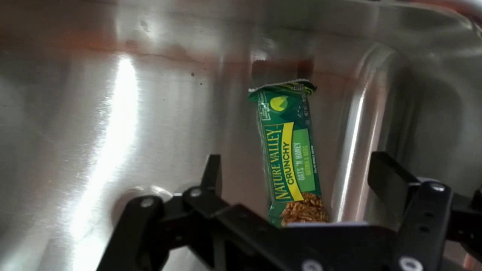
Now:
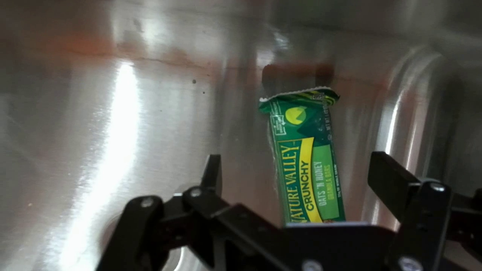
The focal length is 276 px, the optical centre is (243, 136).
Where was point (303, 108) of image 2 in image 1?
[285, 97]
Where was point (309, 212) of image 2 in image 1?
[290, 185]
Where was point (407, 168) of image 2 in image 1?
[371, 147]
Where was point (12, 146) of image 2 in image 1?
[34, 130]
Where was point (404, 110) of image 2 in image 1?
[369, 98]
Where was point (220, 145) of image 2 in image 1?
[216, 129]
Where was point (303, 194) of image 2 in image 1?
[285, 170]
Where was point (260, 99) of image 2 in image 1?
[249, 89]
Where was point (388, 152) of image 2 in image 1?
[356, 135]
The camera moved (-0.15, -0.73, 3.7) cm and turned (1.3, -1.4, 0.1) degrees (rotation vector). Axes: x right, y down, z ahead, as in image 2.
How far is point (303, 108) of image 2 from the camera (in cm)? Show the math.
Match in image 1: (285, 97)
Lens distortion: small
With the camera's turn undone = (285, 97) rotated by (-1.3, 1.4, -0.1) degrees = (292, 103)
Parallax in x = 292 − 303 = -11 px
Pixels from centre = 292 − 243 = 49 px
Depth = (focal length × move right − pixels from centre × move ahead) / parallax = (276 × (-0.15) − 49 × 3.7) / (-11) = (-41.4 − 181.3) / (-11) = -222.7 / (-11) = 20.2 cm
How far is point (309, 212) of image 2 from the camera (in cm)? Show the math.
Match in image 1: (290, 185)
Lens distortion: small
With the camera's turn undone = (290, 185) rotated by (-1.3, 1.4, -0.1) degrees = (297, 192)
Parallax in y = 192 − 212 = -20 px
Pixels from centre = 192 − 136 = 56 px
Depth = (focal length × move down − pixels from centre × move ahead) / parallax = (276 × (-0.73) − 56 × 3.7) / (-20) = (-201.48 − 207.2) / (-20) = -408.68 / (-20) = 20.4 cm
